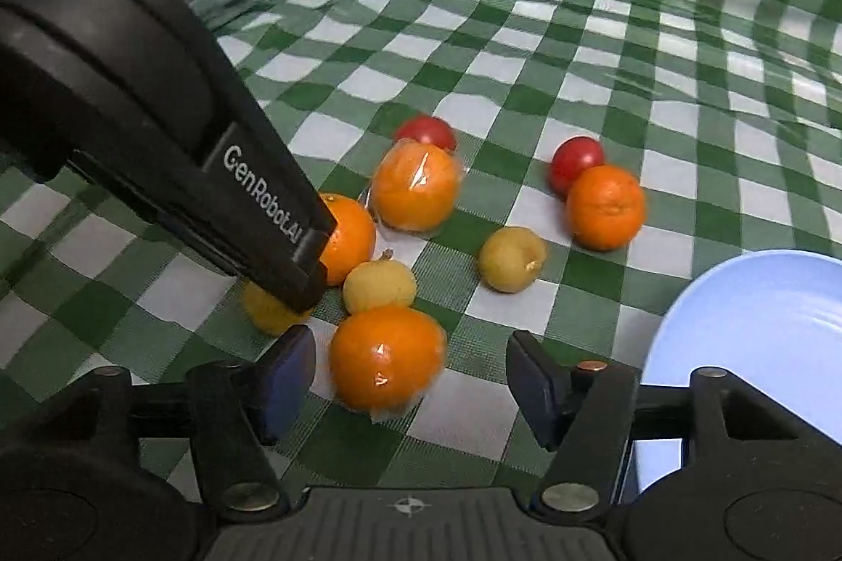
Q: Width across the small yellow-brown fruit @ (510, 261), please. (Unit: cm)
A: 2.5
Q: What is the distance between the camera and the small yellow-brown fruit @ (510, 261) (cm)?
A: 21.3
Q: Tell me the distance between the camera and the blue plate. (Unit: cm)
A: 19.5
